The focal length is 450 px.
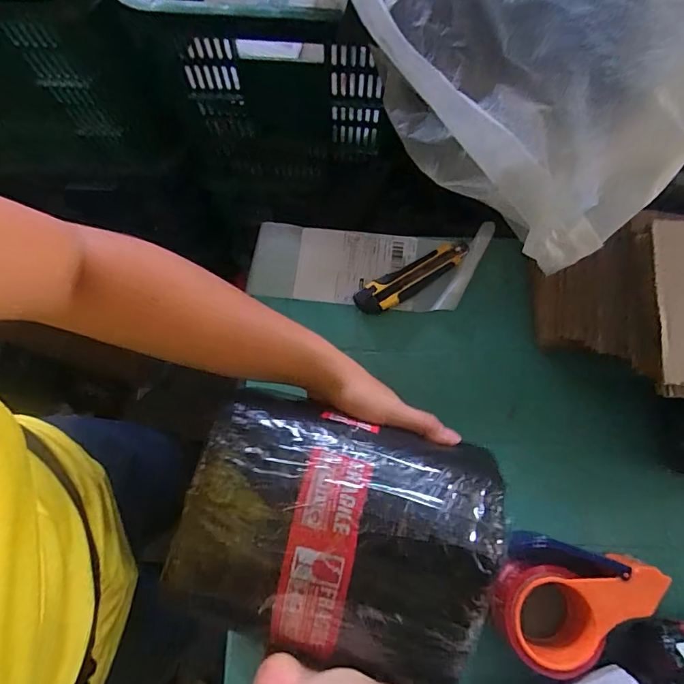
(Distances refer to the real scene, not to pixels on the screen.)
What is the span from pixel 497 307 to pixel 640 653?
1.226 feet

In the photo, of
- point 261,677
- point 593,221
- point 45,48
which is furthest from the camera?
point 45,48

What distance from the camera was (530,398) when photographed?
549mm

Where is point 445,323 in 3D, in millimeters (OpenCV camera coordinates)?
(129, -23, 564)

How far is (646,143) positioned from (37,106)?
2.468ft

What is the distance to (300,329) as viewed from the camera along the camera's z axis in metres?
0.371

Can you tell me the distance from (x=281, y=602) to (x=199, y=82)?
1.934 ft

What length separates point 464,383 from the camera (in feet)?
1.852

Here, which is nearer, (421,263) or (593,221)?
(593,221)

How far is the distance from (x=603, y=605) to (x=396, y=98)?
542 mm

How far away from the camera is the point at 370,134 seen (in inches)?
25.13

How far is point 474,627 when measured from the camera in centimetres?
30.7

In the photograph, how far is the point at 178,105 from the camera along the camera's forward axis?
2.030 feet

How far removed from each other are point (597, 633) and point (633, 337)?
28.5cm

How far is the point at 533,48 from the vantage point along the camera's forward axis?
334 mm

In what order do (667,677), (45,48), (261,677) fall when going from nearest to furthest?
1. (261,677)
2. (667,677)
3. (45,48)

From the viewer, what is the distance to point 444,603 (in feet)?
0.983

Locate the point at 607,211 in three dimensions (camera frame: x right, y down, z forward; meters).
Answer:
(0.196, -0.096, 0.335)

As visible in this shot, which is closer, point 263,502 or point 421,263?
point 263,502

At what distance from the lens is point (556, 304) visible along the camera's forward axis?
20.66 inches

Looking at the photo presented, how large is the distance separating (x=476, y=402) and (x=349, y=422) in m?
0.254

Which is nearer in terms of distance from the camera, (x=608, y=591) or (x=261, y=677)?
(x=261, y=677)

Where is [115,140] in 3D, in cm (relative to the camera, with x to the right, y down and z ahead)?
(-34.7, -30.9, 69.4)
